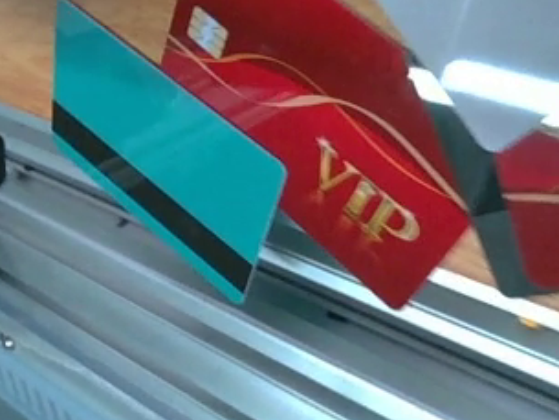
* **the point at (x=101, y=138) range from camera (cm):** 21.5
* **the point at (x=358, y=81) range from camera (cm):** 14.8
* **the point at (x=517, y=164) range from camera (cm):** 13.3
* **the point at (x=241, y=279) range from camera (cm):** 19.9
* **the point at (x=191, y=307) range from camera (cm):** 21.8
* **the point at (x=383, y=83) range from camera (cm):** 14.5
